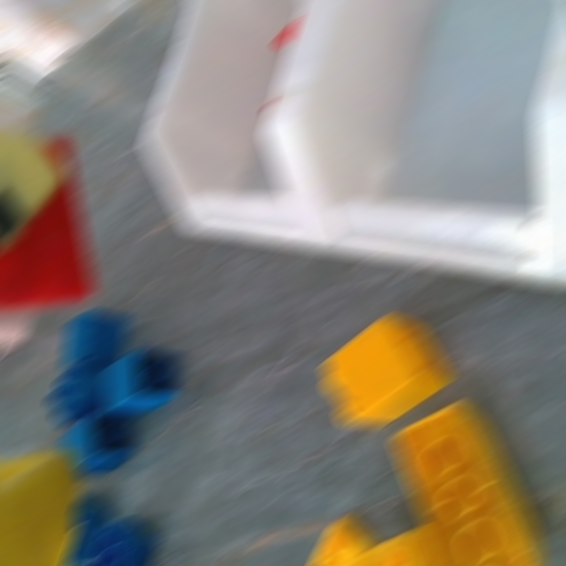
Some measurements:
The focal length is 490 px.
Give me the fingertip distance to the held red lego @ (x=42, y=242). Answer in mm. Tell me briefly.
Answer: 147mm.
